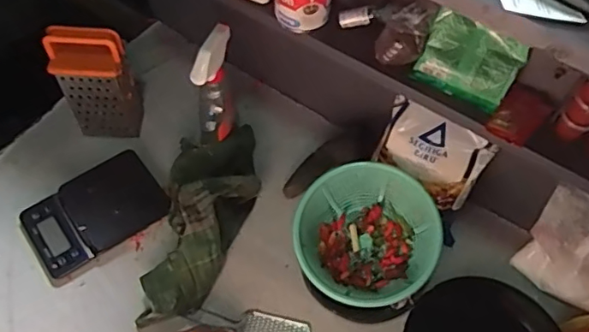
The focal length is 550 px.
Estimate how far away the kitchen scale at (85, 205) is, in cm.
83.0
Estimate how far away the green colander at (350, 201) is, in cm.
77.4
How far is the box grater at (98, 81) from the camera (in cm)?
84.1
